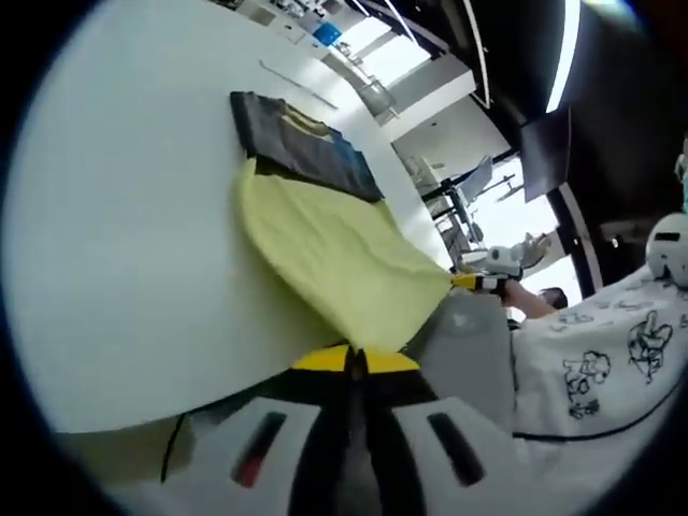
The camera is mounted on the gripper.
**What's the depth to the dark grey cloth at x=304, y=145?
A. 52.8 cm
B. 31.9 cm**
B

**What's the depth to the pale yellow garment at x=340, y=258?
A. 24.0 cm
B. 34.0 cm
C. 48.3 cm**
A

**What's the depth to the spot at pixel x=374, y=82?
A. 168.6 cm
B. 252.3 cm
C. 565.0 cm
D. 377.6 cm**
B

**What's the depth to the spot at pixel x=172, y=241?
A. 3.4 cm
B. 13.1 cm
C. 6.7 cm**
B

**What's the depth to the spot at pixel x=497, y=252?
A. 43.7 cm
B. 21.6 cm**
A

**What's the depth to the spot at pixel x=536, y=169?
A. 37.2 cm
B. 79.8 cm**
B

